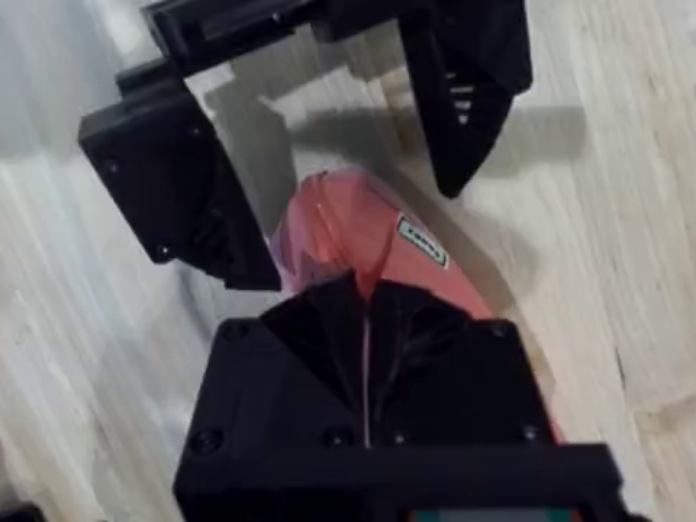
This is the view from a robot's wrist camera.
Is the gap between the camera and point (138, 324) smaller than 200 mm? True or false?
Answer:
False
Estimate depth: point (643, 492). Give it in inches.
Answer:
14.0 in, roughly.
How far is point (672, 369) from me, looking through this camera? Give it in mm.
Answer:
Looks like 334 mm.
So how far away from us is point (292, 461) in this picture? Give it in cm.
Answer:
It's roughly 11.5 cm from the lens.
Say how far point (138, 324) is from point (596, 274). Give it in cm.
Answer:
The distance is about 29.0 cm.
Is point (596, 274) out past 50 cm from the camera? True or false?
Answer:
False
